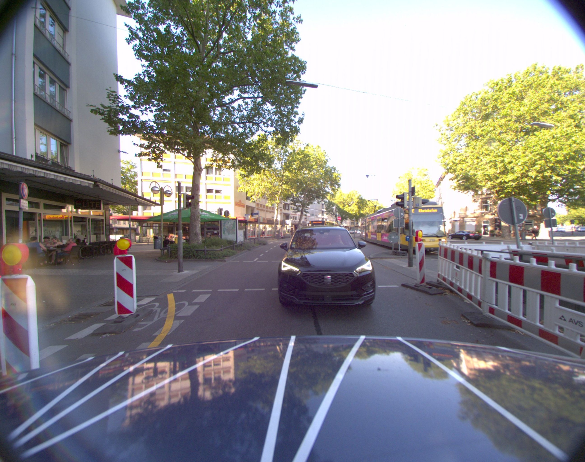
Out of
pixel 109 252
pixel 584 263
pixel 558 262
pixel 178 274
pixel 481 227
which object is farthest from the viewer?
pixel 481 227

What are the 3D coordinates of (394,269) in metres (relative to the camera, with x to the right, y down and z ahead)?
(4.01, 1.43, 8.18)

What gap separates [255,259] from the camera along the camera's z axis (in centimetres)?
1137

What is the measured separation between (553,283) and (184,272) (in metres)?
9.52

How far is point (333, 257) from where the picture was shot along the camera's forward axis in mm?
4382

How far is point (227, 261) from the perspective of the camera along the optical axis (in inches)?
409

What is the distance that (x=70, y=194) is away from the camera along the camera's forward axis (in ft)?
34.4

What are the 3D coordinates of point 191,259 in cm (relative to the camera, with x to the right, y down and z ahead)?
(-512, 131, 1026)

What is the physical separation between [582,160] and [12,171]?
42.2m

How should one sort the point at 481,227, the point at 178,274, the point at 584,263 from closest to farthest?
the point at 584,263, the point at 178,274, the point at 481,227

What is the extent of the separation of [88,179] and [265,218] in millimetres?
37541

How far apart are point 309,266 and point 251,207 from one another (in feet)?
121

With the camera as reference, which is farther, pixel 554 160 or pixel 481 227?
pixel 481 227

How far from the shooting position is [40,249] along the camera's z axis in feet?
26.8

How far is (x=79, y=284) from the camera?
6.50 metres

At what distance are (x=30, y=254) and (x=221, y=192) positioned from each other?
989 inches

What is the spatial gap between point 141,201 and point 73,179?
655 centimetres

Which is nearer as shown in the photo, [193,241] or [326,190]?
[193,241]

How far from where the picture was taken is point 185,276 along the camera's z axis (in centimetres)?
748

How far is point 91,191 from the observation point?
396 inches

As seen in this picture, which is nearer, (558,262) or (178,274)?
(558,262)

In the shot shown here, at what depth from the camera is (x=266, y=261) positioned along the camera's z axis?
429 inches

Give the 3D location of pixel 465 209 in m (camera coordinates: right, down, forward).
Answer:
(34.29, -4.71, 41.06)
